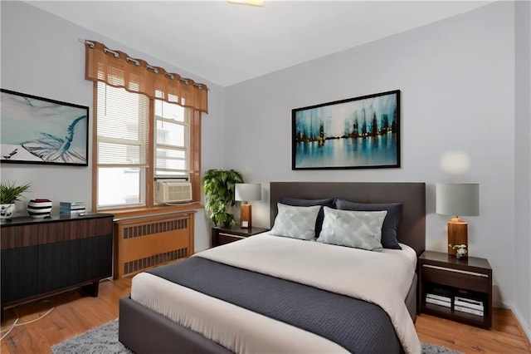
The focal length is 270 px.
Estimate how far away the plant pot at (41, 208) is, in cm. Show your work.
Edge pixels: (26, 208), (52, 208)
True span ≈ 23.4 cm
Apparent span = 52 - 26 = 26 px
Distance = focal length * true span / apparent span = 270 * 23.4 / 26 = 243.0 cm
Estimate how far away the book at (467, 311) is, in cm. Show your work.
Edge pixels: (454, 307), (483, 314)
True span ≈ 25.5 cm
Apparent span = sqrt((483 - 454)^2 + (314 - 307)^2) = 30 px
Distance = focal length * true span / apparent span = 270 * 25.5 / 30 = 229.5 cm
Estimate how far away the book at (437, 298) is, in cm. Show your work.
Edge pixels: (425, 297), (451, 301)
True span ≈ 24.0 cm
Apparent span = sqrt((451 - 425)^2 + (301 - 297)^2) = 26 px
Distance = focal length * true span / apparent span = 270 * 24.0 / 26 = 249.2 cm
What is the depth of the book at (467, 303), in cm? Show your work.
Edge pixels: (454, 301), (483, 306)
True span ≈ 25.2 cm
Apparent span = sqrt((483 - 454)^2 + (306 - 301)^2) = 29 px
Distance = focal length * true span / apparent span = 270 * 25.2 / 29 = 234.6 cm
